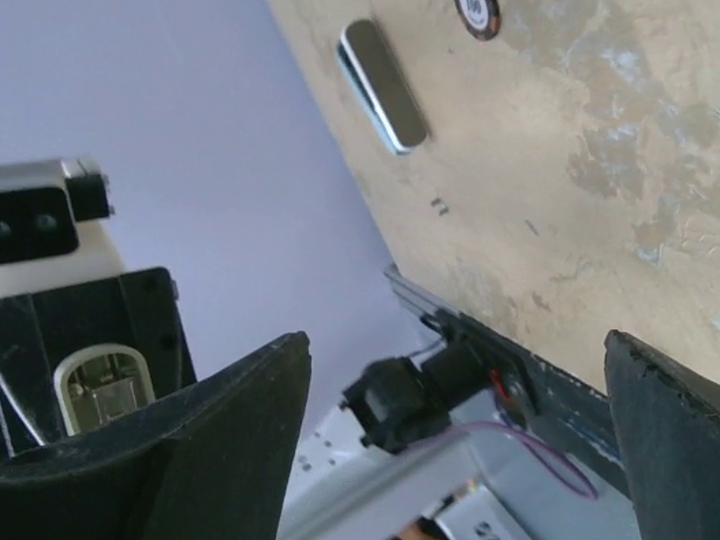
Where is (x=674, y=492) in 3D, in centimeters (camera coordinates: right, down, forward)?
(5.3, 3.8, 9.3)

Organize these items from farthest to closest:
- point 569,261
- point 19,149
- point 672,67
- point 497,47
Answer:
1. point 19,149
2. point 569,261
3. point 497,47
4. point 672,67

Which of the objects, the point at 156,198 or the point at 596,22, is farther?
the point at 156,198

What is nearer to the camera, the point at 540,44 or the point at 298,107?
the point at 540,44

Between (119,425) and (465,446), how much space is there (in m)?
0.972

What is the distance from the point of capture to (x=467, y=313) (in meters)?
0.636

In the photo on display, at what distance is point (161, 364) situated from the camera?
28.6 centimetres

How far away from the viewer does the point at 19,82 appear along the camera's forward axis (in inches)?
29.08

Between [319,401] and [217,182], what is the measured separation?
0.349 metres

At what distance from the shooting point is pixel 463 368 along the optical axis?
2.021ft

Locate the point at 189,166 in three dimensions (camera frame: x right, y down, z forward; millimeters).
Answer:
(-213, -132, 800)

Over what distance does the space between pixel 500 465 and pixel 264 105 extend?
0.604 m

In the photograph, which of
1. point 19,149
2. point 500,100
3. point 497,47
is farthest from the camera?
point 19,149

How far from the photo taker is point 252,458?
112mm

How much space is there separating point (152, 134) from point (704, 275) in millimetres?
692

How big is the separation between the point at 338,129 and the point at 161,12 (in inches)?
9.91

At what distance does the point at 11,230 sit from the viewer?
300 mm

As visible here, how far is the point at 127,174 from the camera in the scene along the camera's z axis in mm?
785

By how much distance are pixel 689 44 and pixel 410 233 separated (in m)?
0.485

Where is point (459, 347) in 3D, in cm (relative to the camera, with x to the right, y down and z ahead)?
(10.8, 8.4, 63.1)

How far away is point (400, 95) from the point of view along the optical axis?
0.459 m

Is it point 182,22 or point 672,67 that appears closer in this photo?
point 672,67

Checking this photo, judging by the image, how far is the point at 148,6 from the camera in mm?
752
